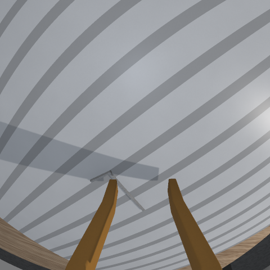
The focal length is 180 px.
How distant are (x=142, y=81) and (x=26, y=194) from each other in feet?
0.570

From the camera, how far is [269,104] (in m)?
0.119

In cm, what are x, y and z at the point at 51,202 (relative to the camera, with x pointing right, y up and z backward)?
(-9.1, -7.4, -17.4)

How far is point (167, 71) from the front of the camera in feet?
0.368

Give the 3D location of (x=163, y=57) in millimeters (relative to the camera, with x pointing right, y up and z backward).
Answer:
(18, 50, -108)

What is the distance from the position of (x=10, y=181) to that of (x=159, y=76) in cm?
18.5

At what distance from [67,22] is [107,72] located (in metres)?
0.045

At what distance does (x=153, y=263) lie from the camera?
24.2 centimetres

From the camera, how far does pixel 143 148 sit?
140 millimetres

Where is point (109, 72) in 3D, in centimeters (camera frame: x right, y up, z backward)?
(-1.7, 4.1, -11.3)

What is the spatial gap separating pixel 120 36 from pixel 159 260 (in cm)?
29.9

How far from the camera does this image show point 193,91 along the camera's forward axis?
118 millimetres

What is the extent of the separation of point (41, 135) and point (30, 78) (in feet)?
0.157

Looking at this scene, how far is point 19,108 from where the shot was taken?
0.409 feet

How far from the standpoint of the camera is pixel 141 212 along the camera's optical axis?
0.176 m

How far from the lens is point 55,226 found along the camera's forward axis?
198 mm

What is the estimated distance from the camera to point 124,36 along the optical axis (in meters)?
0.102
